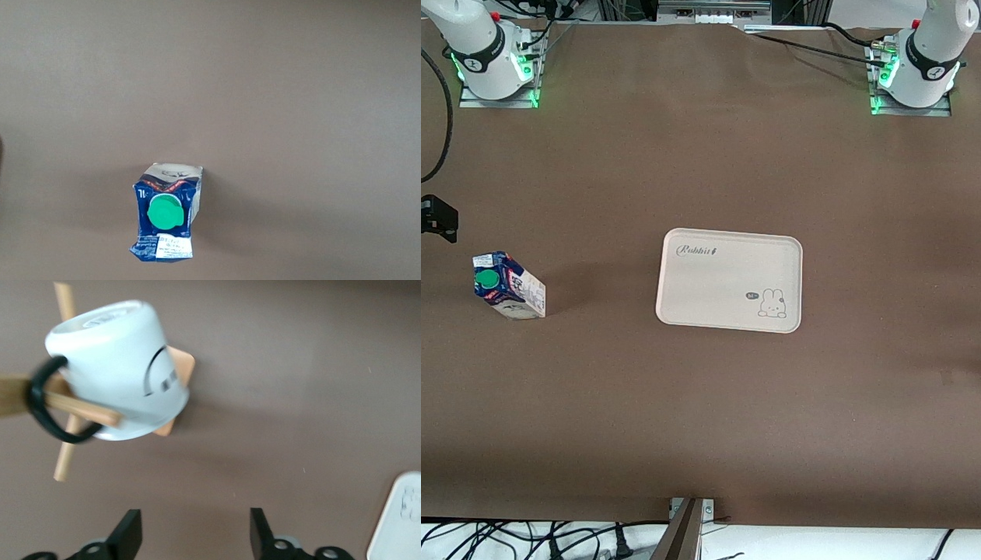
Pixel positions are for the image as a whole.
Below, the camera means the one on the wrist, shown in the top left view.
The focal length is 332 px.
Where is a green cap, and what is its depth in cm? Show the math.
Pixel: (164, 212)
Edges: (158, 195), (171, 228)
Span in the image = sqrt((171 - 158)**2 + (228 - 195)**2) = 35 px
Actual span ~ 3.3 cm
Distance = focal length * actual span / span in the image = 332 * 3.3 / 35 = 31.3 cm
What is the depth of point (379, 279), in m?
0.520
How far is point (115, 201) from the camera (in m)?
0.513
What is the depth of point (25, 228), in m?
0.524
